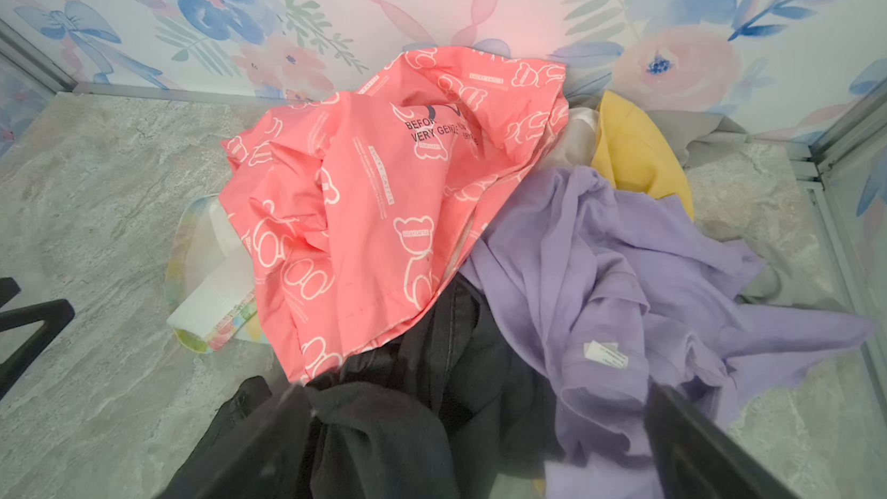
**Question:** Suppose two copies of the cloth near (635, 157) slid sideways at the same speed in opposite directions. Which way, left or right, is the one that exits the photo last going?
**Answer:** left

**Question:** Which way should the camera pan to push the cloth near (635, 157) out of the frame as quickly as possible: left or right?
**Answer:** left

